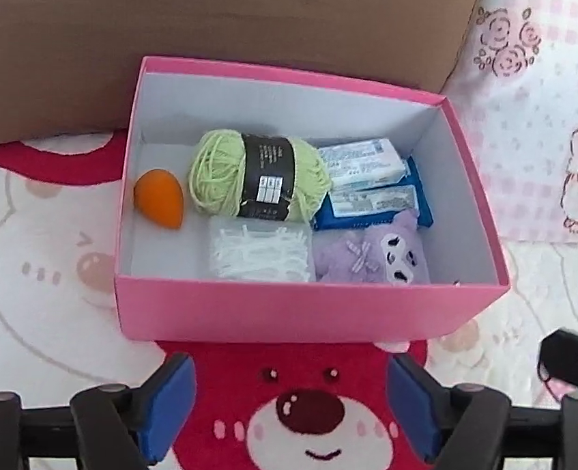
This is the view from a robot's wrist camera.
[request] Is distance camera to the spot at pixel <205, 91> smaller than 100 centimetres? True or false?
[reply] true
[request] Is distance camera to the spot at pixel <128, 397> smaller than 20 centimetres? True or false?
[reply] true
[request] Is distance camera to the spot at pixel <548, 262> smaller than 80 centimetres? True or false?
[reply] true
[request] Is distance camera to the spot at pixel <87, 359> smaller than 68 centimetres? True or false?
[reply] true
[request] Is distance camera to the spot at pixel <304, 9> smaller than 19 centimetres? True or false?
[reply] false
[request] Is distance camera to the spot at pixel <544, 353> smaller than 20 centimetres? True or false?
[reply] true
